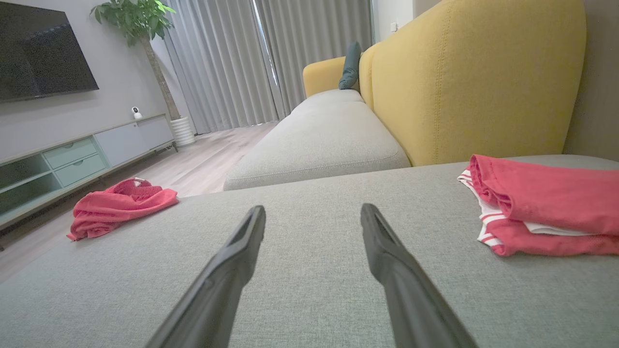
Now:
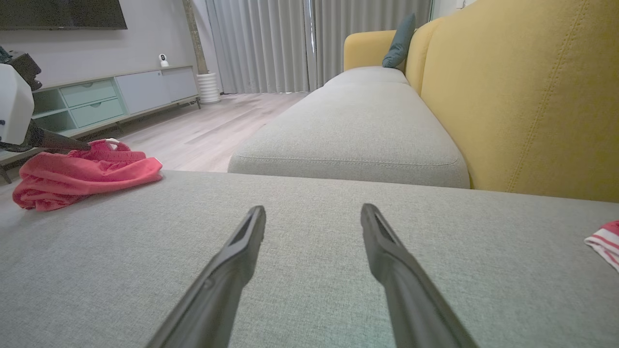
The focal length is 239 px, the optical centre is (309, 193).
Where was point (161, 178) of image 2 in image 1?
[178, 201]
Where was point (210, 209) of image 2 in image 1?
[225, 209]
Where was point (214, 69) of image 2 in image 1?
[186, 113]
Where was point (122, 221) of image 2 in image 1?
[164, 227]
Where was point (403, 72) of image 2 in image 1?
[358, 91]
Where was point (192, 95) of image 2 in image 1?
[168, 140]
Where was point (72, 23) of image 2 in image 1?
[46, 91]
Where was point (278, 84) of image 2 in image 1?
[249, 118]
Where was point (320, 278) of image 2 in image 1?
[303, 224]
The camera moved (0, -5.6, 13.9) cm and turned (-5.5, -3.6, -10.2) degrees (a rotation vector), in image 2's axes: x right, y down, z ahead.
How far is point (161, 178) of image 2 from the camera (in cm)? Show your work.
In image 1: (178, 201)
Lens distortion: small
Without the rotation = (178, 201) rotated by (5.5, 3.6, 10.2) degrees = (199, 157)
Shift in x = 199 - 161 = 38 px
Pixels from centre = 199 - 309 = -110 px
Depth = (focal length · move right - pixels from centre · move ahead) / shift = (239 · 0 - (-110) · 13.9) / 38 = (0 - (-1529)) / 38 = 1529 / 38 = 40.2 cm
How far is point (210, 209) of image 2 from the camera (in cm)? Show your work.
In image 1: (225, 209)
Lens distortion: small
Without the rotation = (225, 209) rotated by (5.5, 3.6, 10.2) degrees = (242, 173)
Shift in y = 173 - 209 = -36 px
Pixels from centre = 173 - 193 = -20 px
Depth = (focal length · move down - pixels from centre · move ahead) / shift = (239 · (-5.6) - (-20) · 13.9) / (-36) = (-1338.4 - (-278)) / (-36) = -1060.4 / (-36) = 29.5 cm
